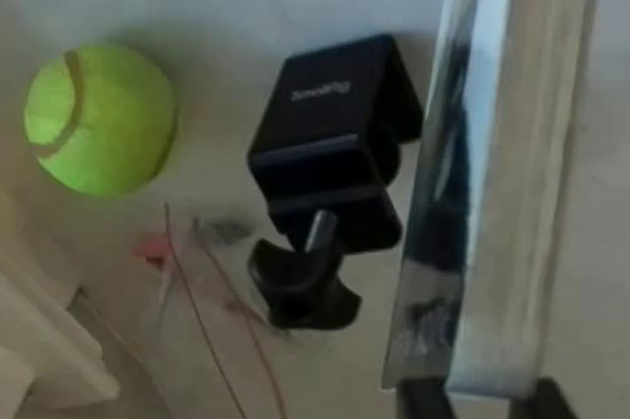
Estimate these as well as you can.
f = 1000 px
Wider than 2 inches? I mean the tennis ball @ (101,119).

yes

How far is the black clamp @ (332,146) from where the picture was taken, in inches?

14.4 inches

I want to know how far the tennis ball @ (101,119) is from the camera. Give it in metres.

0.405 metres

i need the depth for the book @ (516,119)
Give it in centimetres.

14.9 centimetres

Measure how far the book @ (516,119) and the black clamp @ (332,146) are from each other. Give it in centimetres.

22.1 centimetres

